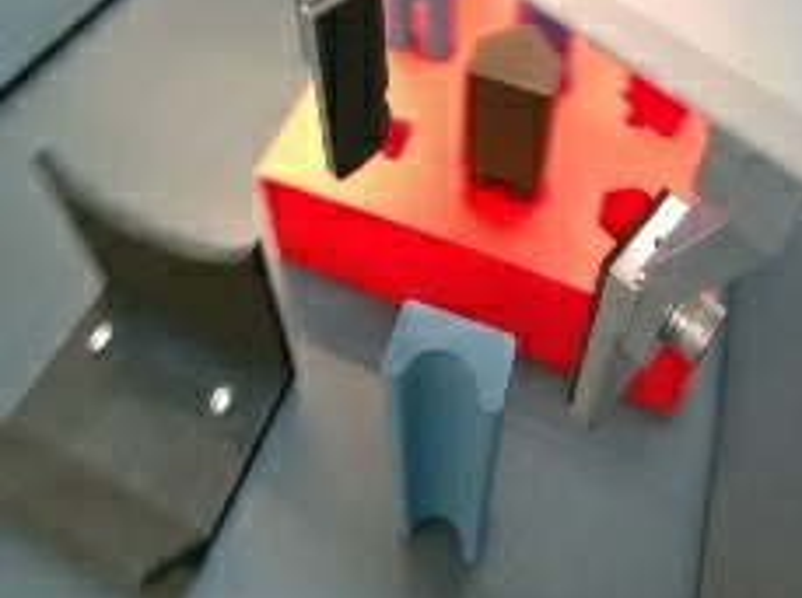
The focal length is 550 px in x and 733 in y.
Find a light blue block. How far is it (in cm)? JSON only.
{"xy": [446, 375], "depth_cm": 18.2}
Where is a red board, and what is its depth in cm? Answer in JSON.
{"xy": [408, 225], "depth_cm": 26.6}
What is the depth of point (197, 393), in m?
0.274
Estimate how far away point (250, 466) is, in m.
0.264
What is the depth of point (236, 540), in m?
0.249
